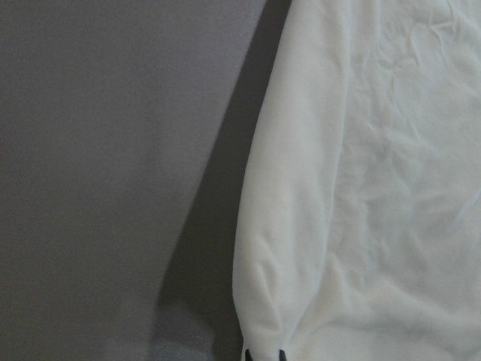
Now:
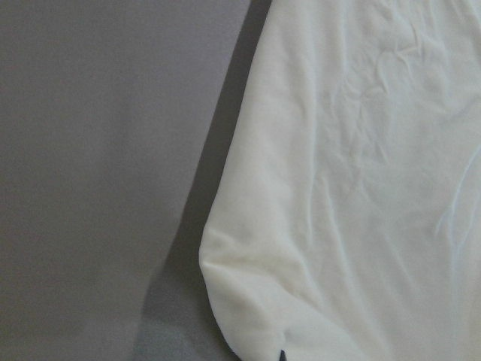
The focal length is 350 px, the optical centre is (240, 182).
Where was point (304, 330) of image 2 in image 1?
out of view
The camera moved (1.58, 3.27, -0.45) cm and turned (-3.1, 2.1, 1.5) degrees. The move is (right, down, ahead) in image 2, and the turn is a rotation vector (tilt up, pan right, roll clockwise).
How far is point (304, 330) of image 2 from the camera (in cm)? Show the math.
In image 1: out of view, so can't triangulate
Depth: about 19.1 cm
